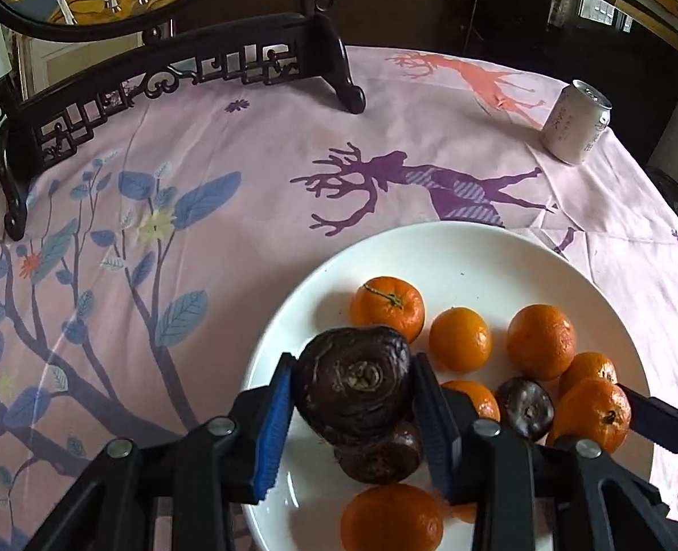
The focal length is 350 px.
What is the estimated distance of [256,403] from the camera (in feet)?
0.298

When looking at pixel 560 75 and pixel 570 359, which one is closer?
pixel 570 359

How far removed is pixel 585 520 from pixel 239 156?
0.309 m

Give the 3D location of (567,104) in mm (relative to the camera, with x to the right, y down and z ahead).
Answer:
(242, -183, 282)

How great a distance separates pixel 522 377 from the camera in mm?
169

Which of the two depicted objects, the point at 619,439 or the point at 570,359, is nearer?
the point at 619,439

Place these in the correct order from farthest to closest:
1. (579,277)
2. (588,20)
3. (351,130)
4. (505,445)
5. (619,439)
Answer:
(588,20) > (351,130) > (579,277) > (619,439) > (505,445)

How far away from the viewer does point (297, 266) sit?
22.2 centimetres

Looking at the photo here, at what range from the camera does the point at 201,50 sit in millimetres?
267

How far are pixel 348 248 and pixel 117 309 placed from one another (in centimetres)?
15.8

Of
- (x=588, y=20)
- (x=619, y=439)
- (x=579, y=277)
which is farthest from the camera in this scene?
(x=588, y=20)

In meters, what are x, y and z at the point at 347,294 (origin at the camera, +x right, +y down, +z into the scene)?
(0.005, 0.010, 0.192)

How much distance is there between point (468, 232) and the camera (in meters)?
0.211

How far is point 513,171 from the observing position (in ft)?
0.974

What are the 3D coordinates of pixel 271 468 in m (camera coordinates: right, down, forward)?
(-0.018, 0.049, 0.079)

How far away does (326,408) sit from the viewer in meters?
0.101

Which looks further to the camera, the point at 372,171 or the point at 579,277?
the point at 372,171

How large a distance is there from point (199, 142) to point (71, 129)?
0.147m

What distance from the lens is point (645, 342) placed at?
0.206 m

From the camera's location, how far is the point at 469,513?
0.411 feet

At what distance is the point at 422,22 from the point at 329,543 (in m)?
1.089

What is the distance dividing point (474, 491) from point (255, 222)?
0.213 metres

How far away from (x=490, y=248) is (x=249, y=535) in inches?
8.79
